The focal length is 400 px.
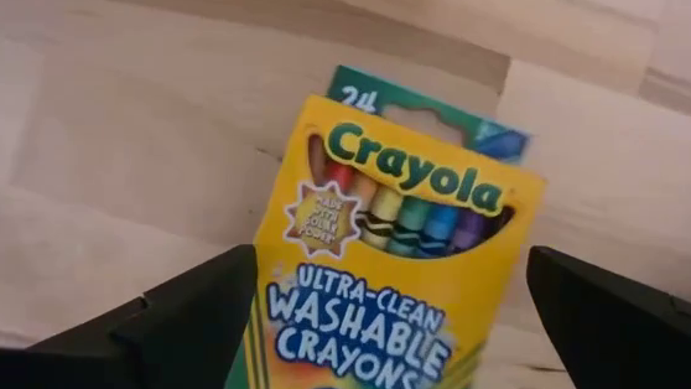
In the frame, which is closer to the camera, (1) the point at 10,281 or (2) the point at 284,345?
(2) the point at 284,345

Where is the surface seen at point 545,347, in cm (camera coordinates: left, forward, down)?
(-6.5, 12.8, 5.0)

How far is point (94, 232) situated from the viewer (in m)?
0.13

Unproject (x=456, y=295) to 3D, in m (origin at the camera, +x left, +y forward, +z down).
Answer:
(-0.027, 0.097, 0.024)

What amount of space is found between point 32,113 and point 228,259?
8.9cm

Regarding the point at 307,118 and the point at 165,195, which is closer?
the point at 307,118

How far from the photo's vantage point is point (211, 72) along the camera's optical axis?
129 millimetres

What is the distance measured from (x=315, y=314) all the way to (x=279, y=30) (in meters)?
0.09

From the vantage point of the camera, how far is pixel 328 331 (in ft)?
0.31

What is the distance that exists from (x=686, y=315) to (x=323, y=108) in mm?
83

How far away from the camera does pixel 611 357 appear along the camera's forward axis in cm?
7.6

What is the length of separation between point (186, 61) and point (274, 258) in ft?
0.24

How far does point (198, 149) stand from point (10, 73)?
0.06 meters

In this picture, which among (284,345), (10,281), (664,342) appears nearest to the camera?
(664,342)

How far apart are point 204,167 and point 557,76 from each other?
0.12 m

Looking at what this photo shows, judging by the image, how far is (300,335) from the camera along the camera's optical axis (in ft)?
0.32

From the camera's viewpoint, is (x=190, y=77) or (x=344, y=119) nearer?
(x=344, y=119)

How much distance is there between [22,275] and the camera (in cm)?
12.8

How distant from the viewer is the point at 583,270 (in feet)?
0.29

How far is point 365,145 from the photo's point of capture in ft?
0.32

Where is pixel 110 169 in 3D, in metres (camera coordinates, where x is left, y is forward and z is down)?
(0.074, 0.129, -0.008)

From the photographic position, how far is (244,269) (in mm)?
98

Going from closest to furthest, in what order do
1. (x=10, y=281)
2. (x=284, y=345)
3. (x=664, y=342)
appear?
(x=664, y=342), (x=284, y=345), (x=10, y=281)
